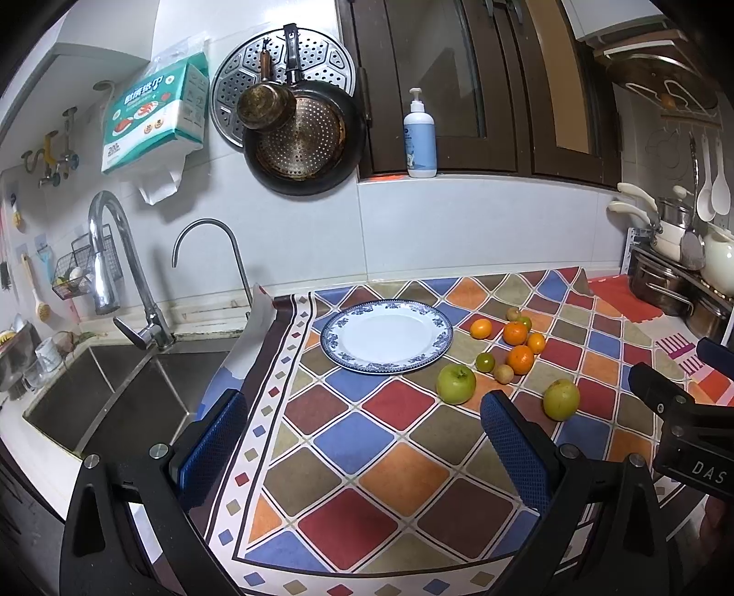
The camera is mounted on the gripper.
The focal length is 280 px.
Depth comparison of the spot at pixel [392, 510] and the spot at pixel [571, 343]: the farther is the spot at pixel [571, 343].
Depth comparison of the spot at pixel [332, 340] and the spot at pixel [294, 448]: the farther is the spot at pixel [332, 340].
Depth comparison of the spot at pixel [249, 113] and the spot at pixel [484, 268]: the farther is the spot at pixel [484, 268].
The spot at pixel [548, 304] is at a depth of 50.2 cm.
The spot at pixel [484, 268] lies at a distance from the spot at pixel [392, 510] of about 50.9 cm.
The spot at pixel [332, 340] lies at a distance from the spot at pixel [548, 304] of about 44.8 cm.
